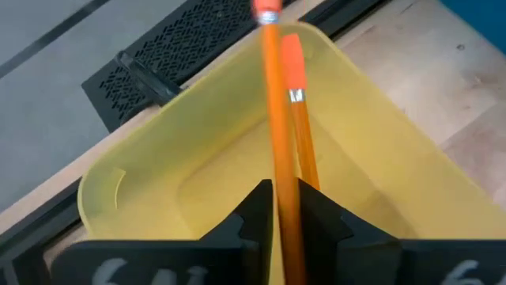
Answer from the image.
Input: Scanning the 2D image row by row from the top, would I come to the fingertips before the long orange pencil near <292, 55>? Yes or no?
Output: No
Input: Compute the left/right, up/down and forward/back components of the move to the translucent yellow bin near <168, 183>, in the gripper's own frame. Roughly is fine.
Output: Left by 65 millimetres / down by 22 millimetres / forward by 45 millimetres
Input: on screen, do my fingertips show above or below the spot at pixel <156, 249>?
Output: Above
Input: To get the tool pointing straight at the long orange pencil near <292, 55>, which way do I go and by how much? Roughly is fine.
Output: Right by 5 millimetres / up by 54 millimetres
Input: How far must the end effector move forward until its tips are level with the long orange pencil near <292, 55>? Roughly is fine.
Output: 13 millimetres
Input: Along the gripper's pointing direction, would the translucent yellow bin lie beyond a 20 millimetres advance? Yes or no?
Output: Yes
